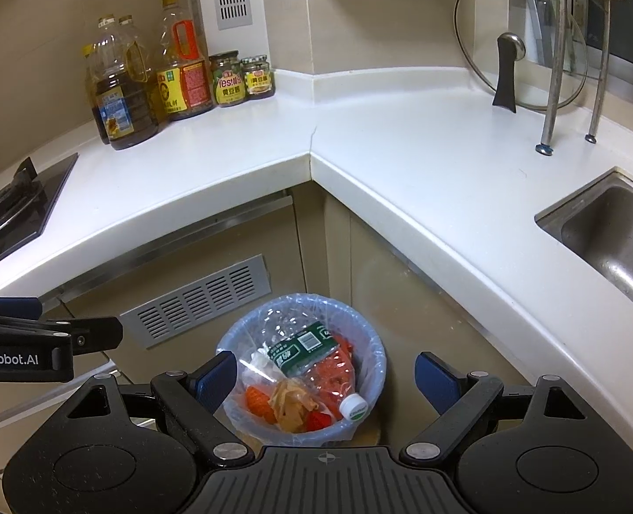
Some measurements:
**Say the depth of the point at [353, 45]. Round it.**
approximately 21 in

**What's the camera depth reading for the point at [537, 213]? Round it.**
approximately 11 in

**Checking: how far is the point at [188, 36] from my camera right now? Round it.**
approximately 21 in

